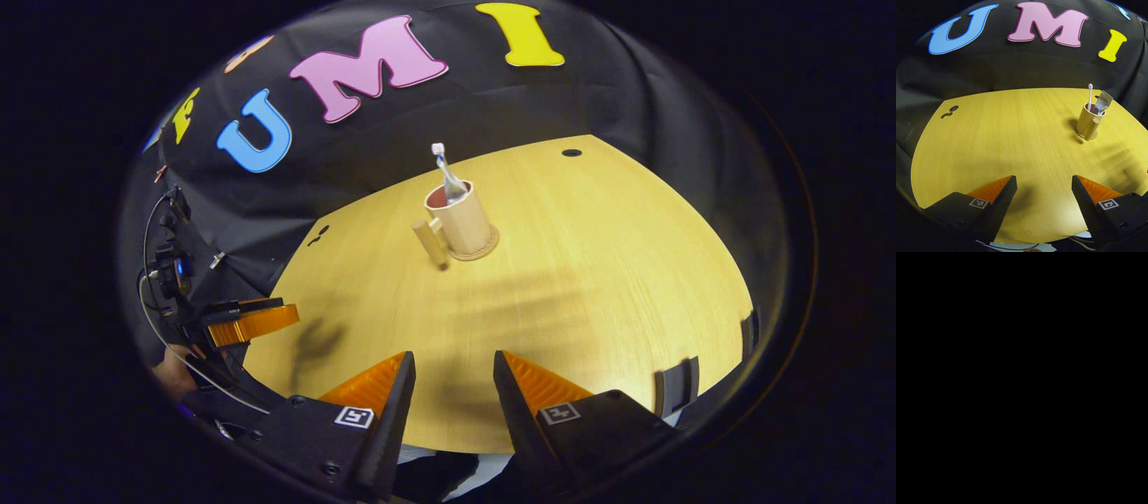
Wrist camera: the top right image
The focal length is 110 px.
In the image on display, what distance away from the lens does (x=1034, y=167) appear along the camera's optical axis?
264mm

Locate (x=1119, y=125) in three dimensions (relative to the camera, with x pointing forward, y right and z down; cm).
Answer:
(36.4, 43.4, -0.7)

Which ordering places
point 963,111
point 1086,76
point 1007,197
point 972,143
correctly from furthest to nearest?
point 1086,76 > point 963,111 > point 972,143 > point 1007,197

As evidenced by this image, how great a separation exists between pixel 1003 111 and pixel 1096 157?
385mm

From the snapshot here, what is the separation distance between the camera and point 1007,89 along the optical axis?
587 mm

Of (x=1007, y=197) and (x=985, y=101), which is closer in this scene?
(x=1007, y=197)

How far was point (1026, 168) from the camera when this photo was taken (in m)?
0.264

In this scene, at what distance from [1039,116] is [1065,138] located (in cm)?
14.1

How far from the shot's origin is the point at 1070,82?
58.1 cm

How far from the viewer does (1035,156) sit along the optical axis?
0.290 m

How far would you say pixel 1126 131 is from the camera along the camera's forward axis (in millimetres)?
329

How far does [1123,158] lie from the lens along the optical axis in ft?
0.806

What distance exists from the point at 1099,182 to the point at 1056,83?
1.940 feet

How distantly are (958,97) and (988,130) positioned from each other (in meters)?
0.382

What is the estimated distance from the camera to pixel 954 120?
41.5cm

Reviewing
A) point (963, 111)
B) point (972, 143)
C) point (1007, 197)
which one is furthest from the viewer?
point (963, 111)

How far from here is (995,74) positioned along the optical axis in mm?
495

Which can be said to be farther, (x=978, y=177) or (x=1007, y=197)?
(x=978, y=177)

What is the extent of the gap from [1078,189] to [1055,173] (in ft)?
0.528

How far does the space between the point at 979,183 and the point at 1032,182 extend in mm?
133

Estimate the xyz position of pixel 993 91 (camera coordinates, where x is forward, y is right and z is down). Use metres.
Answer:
(0.588, -0.164, -0.215)

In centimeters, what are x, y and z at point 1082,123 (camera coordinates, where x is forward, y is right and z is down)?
(31.4, 18.9, -1.1)

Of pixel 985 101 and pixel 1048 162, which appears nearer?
pixel 1048 162
